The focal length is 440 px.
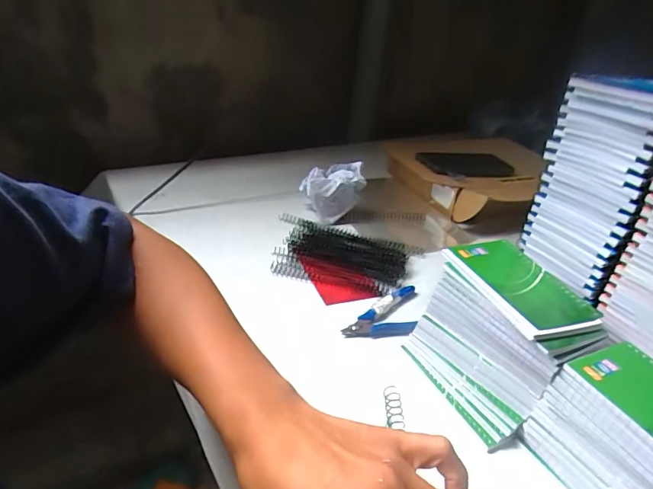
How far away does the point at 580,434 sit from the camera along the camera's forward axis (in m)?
0.34

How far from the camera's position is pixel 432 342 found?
45.0 cm

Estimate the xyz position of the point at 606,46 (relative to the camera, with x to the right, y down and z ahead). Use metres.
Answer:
(0.831, -0.590, 1.301)

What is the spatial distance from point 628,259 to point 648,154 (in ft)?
0.30

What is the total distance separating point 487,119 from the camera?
3.599ft

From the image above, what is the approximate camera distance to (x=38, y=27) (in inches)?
28.21

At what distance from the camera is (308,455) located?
0.21 meters

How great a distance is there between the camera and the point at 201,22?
77.6 centimetres

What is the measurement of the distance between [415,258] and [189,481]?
0.88 m

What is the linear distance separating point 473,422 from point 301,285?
10.11 inches

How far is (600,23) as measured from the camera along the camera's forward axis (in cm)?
122.9

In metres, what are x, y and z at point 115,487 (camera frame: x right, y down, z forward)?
(-0.515, 0.593, 1.068)

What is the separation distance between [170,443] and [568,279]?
104.7cm

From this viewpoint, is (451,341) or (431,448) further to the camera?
(451,341)

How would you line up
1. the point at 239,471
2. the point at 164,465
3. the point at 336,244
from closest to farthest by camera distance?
the point at 239,471 → the point at 336,244 → the point at 164,465

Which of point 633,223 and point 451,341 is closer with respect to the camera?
point 633,223

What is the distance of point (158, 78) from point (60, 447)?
75.2cm

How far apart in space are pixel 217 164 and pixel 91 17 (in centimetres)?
31.3

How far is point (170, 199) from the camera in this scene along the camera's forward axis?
27.95 inches

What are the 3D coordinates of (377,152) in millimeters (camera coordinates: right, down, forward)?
(111, -199, 947)

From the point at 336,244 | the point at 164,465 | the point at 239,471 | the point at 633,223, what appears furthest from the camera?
the point at 164,465

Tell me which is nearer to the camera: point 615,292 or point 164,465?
point 615,292

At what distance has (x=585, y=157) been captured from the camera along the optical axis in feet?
1.31
